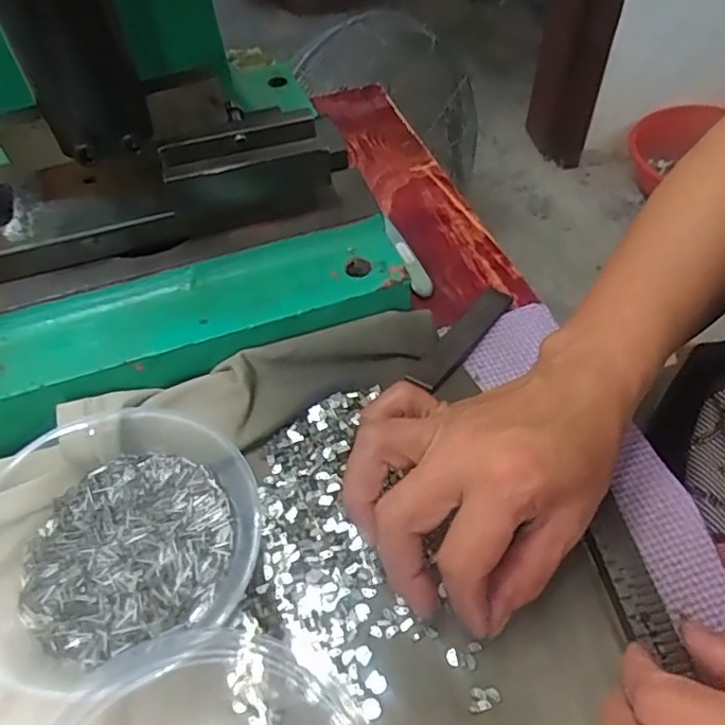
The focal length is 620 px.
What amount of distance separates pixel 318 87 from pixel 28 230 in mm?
794

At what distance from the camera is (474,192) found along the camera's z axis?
1.622 metres

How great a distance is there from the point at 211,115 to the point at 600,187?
1560mm

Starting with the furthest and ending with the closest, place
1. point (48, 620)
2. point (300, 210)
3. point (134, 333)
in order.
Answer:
point (300, 210) → point (134, 333) → point (48, 620)

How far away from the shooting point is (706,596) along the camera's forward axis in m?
0.280

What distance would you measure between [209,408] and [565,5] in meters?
1.413

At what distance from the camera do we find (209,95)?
322 mm

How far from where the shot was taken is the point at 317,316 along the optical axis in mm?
335

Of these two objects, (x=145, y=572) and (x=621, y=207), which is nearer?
(x=145, y=572)

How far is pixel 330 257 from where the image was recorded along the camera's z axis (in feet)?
1.151

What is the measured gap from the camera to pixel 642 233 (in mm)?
336

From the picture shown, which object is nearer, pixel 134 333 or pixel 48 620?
pixel 48 620

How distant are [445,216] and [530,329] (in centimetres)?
12.5

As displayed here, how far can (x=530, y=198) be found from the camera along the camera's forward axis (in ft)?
5.346

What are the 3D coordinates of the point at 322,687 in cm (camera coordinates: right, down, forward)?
(-1.6, 13.5, 25.7)

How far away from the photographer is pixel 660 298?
29.4cm

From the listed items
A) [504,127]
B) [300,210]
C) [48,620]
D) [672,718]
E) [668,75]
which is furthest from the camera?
[504,127]

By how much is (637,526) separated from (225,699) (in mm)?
205

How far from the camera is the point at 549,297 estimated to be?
1.405 m

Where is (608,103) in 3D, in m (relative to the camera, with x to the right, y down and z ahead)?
(0.597, -0.627, 1.501)

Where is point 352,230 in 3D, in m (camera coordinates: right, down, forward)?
(-0.006, -0.076, 0.355)

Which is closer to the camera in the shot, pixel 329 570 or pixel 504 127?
pixel 329 570

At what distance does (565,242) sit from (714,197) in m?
1.239
